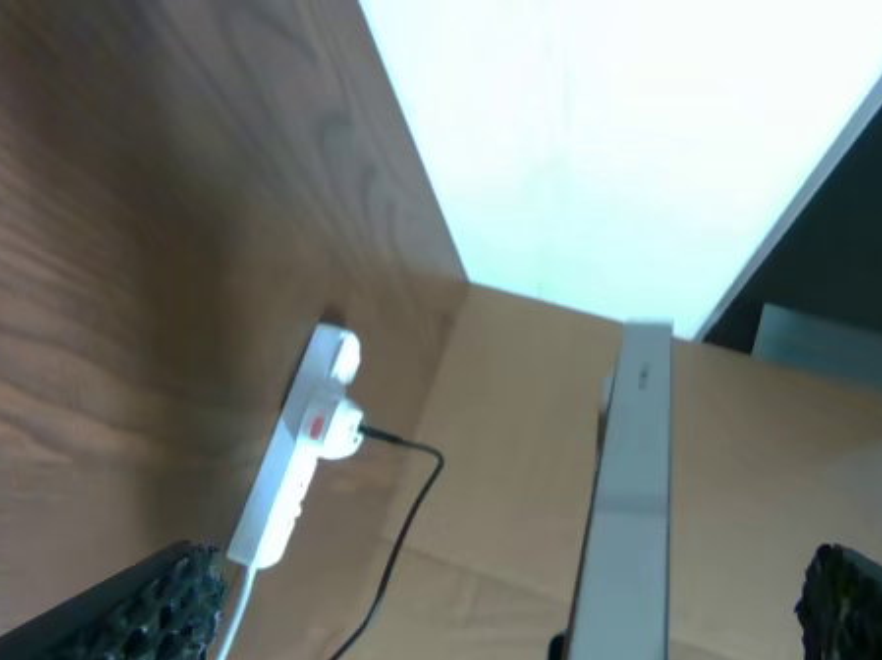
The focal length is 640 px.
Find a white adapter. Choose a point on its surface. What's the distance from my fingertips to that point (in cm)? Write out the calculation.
Where the fingertips would meet: at (511, 580), depth ~ 9.5 cm
White adapter: at (319, 423), depth ~ 51.0 cm
Ahead = object depth - fingertip depth = 51.0 - 9.5 = 41.5 cm
Right of the fingertips ~ -15.8 cm
Down from the fingertips ~ 2.1 cm
Distance = sqrt(ahead**2 + right**2 + down**2) = sqrt(41.5**2 + (-15.8)**2 + 2.1**2) = 44.5 cm
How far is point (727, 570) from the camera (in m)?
0.847
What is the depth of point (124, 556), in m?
0.386
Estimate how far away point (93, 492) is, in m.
0.344
